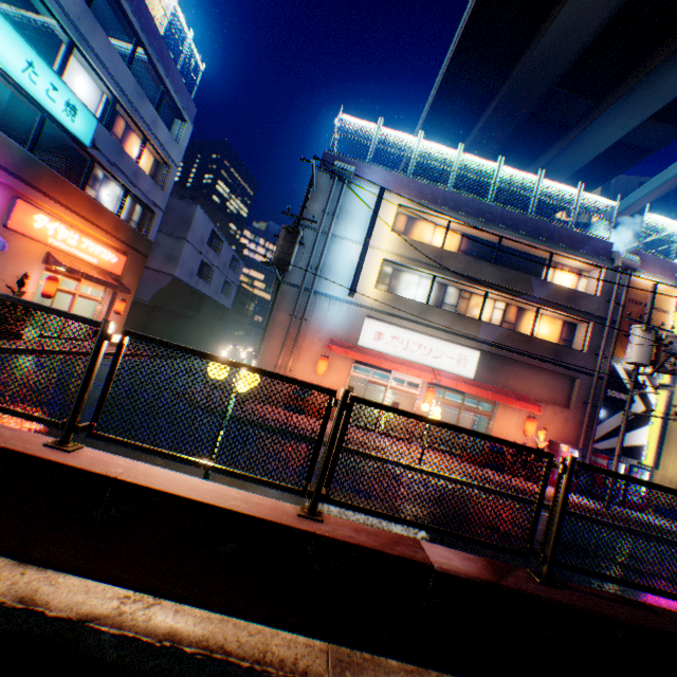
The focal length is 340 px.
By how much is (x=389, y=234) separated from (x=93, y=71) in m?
14.3

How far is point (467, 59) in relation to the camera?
23.8 meters

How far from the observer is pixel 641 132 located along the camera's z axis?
25234 mm

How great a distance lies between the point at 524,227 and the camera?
17.5 metres

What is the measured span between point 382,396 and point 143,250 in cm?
1653

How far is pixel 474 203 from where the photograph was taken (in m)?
17.4

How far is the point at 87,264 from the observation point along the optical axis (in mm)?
17000

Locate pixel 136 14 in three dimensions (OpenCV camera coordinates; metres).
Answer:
(-8.87, -14.27, 14.90)

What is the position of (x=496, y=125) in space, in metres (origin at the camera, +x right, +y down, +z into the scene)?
(12.45, -16.79, 26.66)

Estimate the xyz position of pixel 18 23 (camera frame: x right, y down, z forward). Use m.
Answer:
(-10.55, -10.37, 11.16)

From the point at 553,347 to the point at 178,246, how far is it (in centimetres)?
2626

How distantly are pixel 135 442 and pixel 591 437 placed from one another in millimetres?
19806

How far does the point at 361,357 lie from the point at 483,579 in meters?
12.5

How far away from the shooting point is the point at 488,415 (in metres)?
16.9

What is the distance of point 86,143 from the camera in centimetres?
1413

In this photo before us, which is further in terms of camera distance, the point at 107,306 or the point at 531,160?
the point at 531,160

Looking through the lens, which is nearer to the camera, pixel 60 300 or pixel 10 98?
pixel 10 98

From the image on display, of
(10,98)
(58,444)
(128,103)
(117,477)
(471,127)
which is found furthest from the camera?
(471,127)

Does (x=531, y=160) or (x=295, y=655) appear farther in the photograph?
(x=531, y=160)

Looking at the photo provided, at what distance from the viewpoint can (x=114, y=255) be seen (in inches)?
714

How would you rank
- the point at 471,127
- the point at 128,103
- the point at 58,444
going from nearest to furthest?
the point at 58,444
the point at 128,103
the point at 471,127

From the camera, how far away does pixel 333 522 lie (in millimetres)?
3398

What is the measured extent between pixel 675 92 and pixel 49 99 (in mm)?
32608
